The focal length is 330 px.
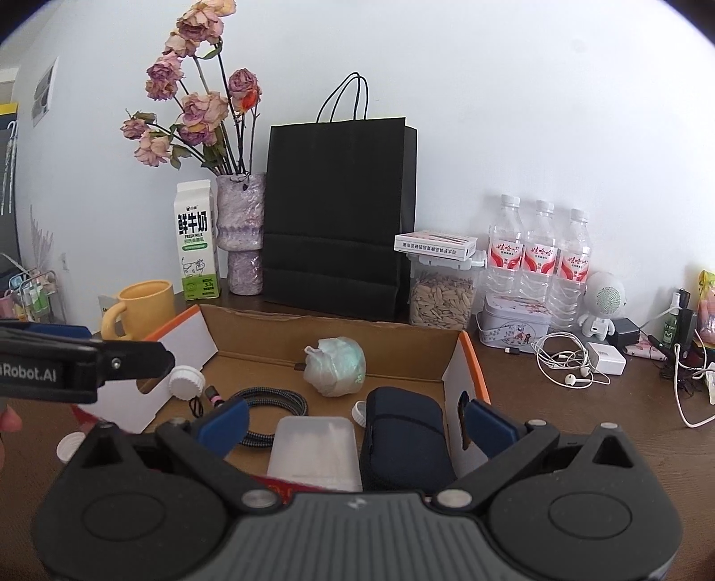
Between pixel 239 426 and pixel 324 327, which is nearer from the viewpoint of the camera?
pixel 239 426

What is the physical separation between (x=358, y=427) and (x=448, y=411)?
9.4cm

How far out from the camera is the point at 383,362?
14.97 inches

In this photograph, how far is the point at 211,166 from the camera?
0.54 m

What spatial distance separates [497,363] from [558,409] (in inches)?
4.57

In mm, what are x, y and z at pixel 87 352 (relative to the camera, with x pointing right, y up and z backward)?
(-113, -12, -104)

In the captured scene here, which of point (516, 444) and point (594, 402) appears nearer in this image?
point (516, 444)

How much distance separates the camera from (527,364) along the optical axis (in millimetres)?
426

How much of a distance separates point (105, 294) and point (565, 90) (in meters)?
1.55

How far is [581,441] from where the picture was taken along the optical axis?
7.3 centimetres

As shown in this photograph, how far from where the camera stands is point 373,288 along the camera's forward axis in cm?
52.7

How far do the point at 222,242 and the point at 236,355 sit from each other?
0.929 feet

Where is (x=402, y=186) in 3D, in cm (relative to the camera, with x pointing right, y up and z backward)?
(6.5, 20.0, -45.5)

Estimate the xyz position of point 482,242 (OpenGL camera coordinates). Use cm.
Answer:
(22.0, 14.3, -55.1)

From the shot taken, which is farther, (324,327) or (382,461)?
(324,327)

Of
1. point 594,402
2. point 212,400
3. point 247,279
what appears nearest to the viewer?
point 212,400

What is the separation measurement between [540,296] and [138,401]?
583 millimetres

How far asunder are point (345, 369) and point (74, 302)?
1.65 meters

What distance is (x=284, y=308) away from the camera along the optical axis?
586 millimetres

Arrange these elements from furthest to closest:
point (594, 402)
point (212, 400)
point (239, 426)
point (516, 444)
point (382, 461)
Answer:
point (594, 402) → point (212, 400) → point (382, 461) → point (239, 426) → point (516, 444)

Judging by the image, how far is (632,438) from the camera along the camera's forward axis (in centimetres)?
26.7

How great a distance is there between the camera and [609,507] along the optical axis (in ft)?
0.14

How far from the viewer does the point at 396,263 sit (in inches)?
19.70
